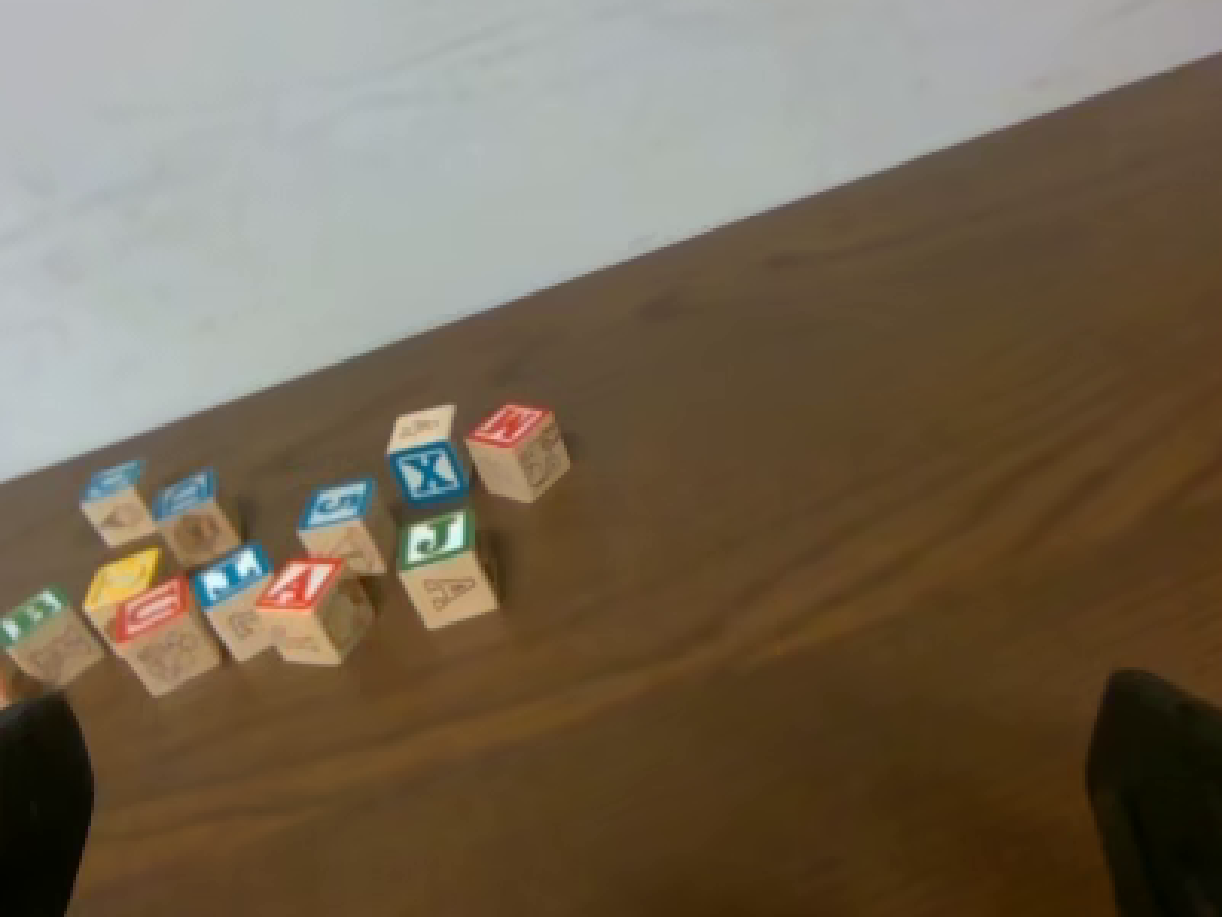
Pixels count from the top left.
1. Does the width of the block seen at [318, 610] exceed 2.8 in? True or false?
False
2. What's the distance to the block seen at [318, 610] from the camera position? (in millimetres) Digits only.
370
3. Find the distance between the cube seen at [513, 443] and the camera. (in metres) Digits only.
0.423
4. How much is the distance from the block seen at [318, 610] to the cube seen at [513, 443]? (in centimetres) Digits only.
10.7
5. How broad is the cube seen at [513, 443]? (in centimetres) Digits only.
4.1
